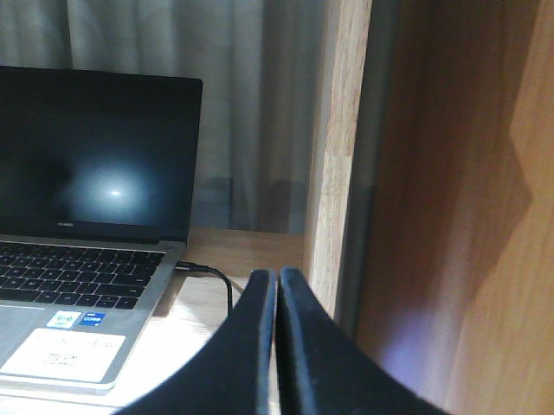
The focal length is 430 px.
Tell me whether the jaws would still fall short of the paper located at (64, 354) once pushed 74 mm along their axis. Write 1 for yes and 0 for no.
1

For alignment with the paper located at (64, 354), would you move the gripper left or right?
Left.

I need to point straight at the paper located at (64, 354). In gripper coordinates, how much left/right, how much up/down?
172 mm to the left / 181 mm down.

